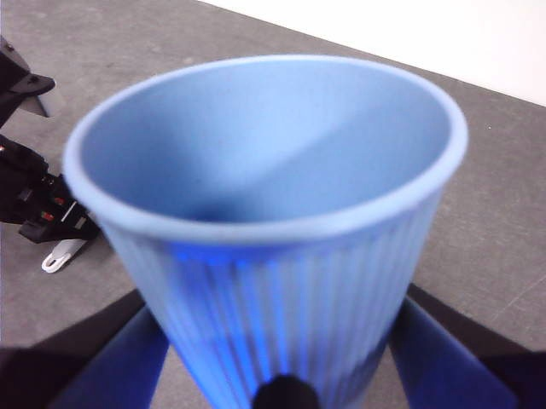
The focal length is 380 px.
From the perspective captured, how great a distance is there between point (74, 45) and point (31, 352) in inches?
27.85

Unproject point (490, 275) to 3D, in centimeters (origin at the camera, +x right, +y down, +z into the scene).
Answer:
(22.7, 7.8, 41.5)

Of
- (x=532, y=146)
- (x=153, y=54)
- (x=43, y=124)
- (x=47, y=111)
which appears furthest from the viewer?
(x=153, y=54)

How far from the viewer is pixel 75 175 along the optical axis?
0.066 metres

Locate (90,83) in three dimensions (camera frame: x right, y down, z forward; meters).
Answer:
(-0.279, -0.177, 0.571)

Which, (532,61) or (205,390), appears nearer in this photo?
(205,390)

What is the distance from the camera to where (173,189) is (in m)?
0.110

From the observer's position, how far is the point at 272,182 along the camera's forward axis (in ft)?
0.413

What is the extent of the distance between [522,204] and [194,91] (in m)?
0.506

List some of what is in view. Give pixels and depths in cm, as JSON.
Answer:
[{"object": "cup", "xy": [274, 213], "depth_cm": 13.2}, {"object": "table", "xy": [478, 238], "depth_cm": 44.8}]

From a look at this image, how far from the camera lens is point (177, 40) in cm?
67.4

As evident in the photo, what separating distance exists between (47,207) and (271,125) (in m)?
0.303

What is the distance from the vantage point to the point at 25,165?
314 millimetres

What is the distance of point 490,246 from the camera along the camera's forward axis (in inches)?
17.35

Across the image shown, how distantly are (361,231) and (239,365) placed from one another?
4.1 centimetres

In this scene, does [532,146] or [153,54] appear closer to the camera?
[532,146]

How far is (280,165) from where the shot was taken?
122mm

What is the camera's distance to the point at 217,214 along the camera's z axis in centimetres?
12.6
